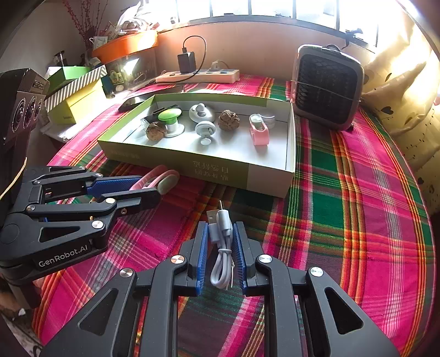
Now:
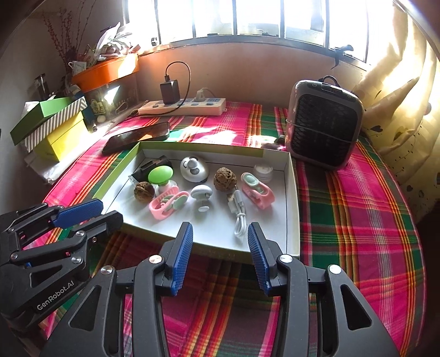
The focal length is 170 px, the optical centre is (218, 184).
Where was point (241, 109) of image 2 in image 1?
[254, 79]
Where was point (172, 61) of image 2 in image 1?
[190, 35]
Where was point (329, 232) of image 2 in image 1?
[332, 176]
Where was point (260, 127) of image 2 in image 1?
[269, 92]
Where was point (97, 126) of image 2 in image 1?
[115, 94]
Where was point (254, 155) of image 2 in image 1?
[258, 104]
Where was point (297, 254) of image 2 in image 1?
[292, 171]
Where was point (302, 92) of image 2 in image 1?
[304, 53]
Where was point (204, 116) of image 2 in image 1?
[217, 83]
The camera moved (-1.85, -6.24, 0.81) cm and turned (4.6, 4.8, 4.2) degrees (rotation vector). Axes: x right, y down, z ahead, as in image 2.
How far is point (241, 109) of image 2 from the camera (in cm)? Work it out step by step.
Match in image 1: (254, 79)
Lens distortion: too large to triangulate
Depth by eye ≈ 43.0 cm
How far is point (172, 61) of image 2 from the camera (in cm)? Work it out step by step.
Match in image 1: (190, 35)
Lens distortion: too large to triangulate
Depth by eye ≈ 45.9 cm
